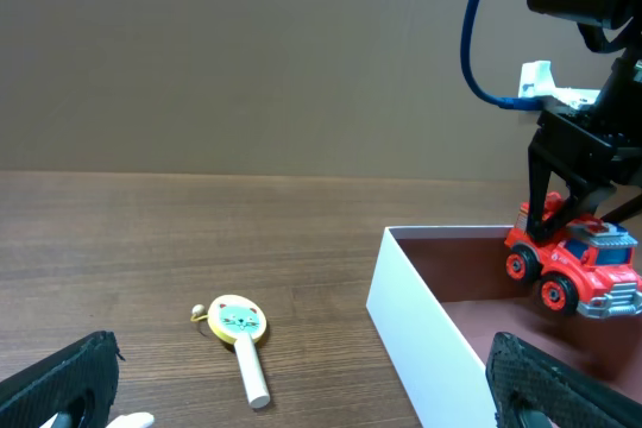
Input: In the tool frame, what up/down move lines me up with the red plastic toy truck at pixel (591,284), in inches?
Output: down: 3.7
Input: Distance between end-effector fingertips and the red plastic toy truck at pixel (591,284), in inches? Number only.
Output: 10.7
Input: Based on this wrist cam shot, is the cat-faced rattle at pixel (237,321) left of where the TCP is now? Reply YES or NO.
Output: YES
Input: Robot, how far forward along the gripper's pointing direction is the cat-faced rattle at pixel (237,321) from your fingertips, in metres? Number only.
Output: 0.171
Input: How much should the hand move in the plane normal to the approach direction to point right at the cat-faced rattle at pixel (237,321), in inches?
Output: left: 2.2; down: 5.6
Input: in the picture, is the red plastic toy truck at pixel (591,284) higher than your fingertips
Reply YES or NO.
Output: YES
